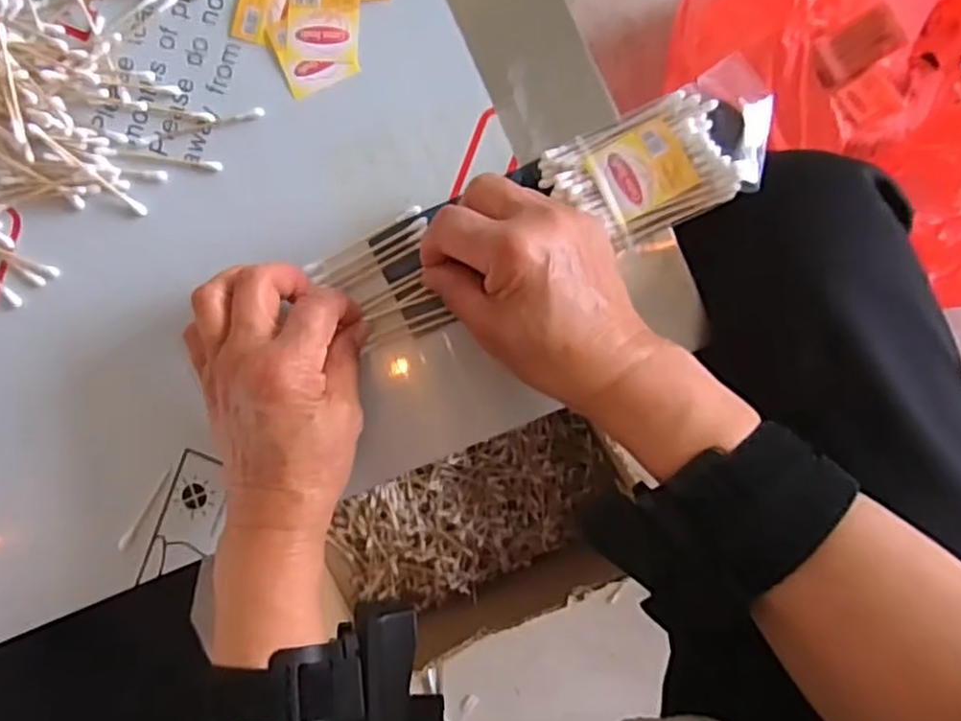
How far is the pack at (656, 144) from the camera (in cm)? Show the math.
Edge pixels: (558, 199), (769, 92)
Actual size ≈ 11.9 cm
Size in pixels = √((769 − 558)² + (199 − 92)²) = 237 px
Focal length ≈ 710 px
Depth = focal length × actual size / size in pixels = 710 × 11.9 / 237 = 35.6 cm
